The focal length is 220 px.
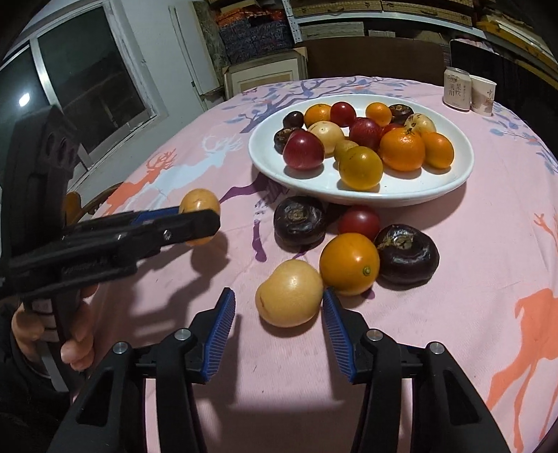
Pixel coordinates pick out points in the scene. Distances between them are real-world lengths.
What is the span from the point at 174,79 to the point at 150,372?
1.60m

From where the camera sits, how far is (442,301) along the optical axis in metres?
0.11

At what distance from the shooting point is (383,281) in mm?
131

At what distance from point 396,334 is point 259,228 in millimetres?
137

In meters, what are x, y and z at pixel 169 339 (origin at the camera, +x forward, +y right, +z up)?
(0.069, -0.043, -0.043)

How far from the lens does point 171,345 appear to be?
67 millimetres

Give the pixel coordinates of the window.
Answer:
(25, 99)

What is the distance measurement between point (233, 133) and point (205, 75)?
4.551 feet

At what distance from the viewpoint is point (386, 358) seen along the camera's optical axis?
0.06 m

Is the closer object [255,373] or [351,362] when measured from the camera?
[351,362]

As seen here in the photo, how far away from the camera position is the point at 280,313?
11.0 centimetres

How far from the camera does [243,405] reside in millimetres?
96

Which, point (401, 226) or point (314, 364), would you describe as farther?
point (401, 226)

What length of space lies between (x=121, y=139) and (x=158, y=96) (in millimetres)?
360

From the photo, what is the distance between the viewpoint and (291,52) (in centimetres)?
105.3

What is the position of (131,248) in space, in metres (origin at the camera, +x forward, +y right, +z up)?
(0.085, -0.068, -0.009)

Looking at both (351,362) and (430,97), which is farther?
(430,97)

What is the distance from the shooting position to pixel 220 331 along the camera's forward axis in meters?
0.09
